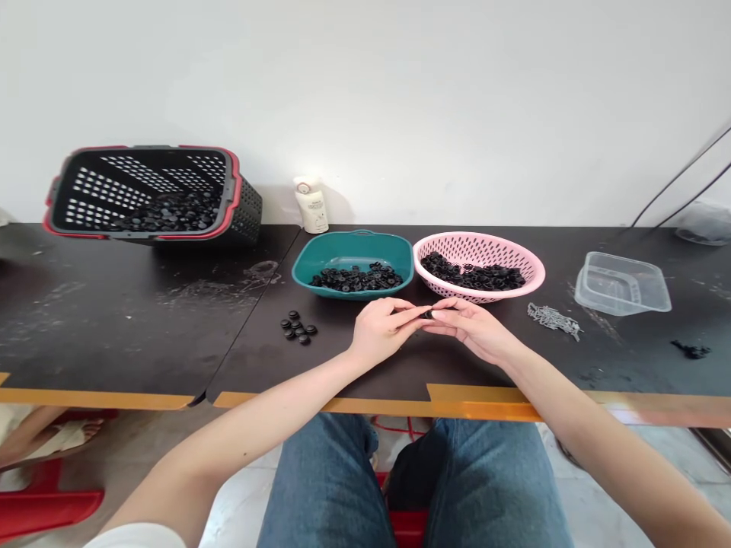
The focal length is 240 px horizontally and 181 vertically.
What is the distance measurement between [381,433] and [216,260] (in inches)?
37.76

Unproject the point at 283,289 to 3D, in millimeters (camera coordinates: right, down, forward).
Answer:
(-169, 41, 500)

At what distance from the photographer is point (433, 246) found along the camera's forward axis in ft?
1.731

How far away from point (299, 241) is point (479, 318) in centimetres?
50.4

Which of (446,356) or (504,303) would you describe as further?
(504,303)

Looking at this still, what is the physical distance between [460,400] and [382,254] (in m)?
0.416

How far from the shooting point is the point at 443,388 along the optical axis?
0.327 meters

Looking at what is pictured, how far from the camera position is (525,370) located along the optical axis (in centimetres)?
28.4

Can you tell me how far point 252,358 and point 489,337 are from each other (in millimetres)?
344

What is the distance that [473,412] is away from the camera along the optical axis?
30.5 centimetres

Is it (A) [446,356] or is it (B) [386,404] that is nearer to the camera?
(B) [386,404]

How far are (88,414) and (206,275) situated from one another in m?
0.922

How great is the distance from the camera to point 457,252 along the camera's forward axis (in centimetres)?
55.5

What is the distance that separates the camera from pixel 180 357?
37.6 cm

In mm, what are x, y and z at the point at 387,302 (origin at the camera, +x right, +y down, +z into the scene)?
(29, 50, 317)

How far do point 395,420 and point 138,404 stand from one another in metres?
0.879

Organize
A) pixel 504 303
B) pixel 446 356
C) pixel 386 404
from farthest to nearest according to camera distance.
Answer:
1. pixel 504 303
2. pixel 446 356
3. pixel 386 404

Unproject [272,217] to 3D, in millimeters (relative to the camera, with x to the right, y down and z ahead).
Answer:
(-260, -211, 675)

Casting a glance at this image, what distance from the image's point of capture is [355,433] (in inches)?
19.30

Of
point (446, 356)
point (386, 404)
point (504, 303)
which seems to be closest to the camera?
point (386, 404)

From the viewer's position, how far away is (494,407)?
306 millimetres

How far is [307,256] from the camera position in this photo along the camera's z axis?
18.45 inches
